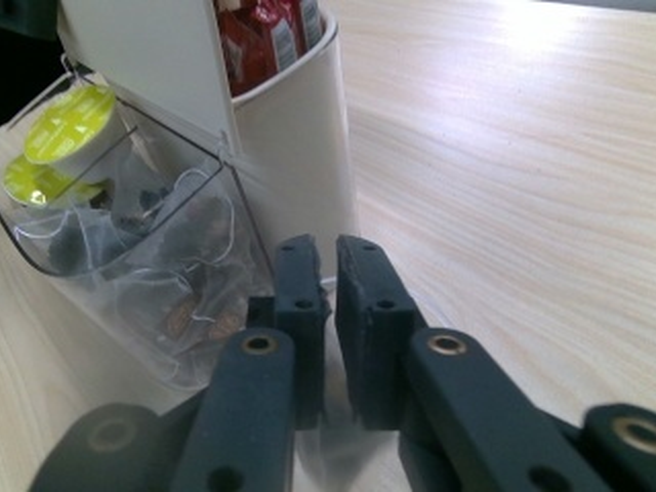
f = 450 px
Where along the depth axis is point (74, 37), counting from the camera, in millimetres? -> 207
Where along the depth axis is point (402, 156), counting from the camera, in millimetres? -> 327
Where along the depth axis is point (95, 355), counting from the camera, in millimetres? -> 254
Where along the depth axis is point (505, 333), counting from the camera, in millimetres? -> 228
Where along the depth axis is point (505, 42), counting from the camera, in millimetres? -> 408
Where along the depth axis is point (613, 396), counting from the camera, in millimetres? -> 202
